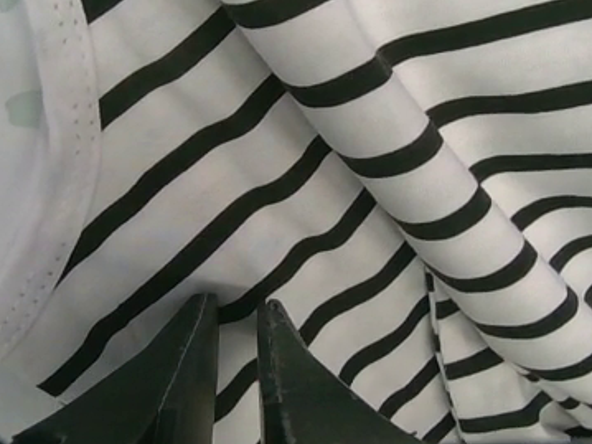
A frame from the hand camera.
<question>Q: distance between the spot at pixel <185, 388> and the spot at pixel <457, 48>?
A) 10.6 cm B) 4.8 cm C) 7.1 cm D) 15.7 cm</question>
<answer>A)</answer>
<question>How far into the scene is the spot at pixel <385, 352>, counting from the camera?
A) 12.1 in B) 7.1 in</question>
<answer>B)</answer>
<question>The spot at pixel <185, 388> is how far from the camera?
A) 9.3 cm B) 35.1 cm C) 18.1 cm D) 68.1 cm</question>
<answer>A)</answer>
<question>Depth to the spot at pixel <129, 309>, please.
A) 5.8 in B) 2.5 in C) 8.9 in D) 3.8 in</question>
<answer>A)</answer>
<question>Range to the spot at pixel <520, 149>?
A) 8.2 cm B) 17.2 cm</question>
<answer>B)</answer>
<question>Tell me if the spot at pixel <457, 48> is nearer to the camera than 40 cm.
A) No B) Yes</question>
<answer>B)</answer>
